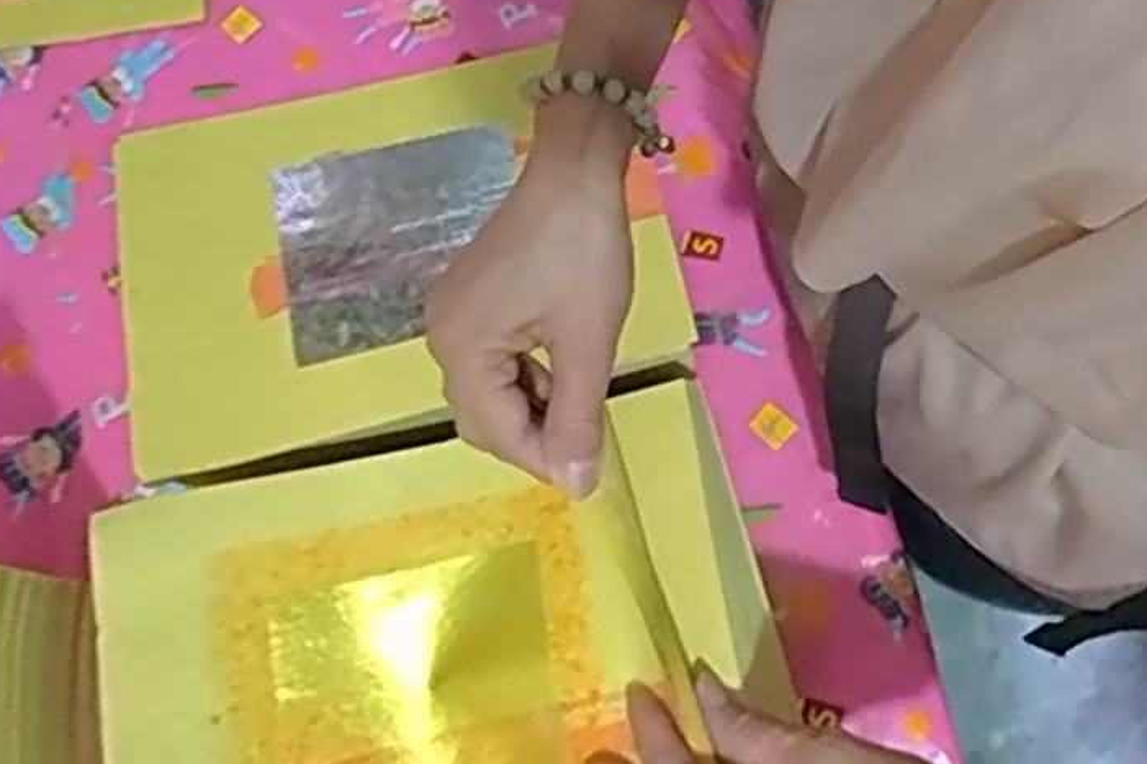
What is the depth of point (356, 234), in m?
0.492
